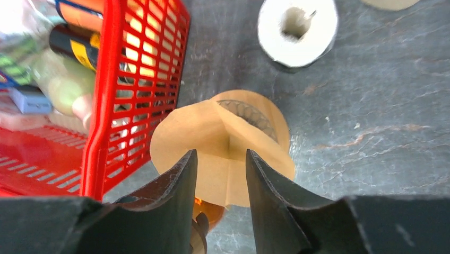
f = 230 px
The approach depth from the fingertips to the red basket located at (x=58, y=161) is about 8.9 cm.
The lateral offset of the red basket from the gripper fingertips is 23.5 cm left.
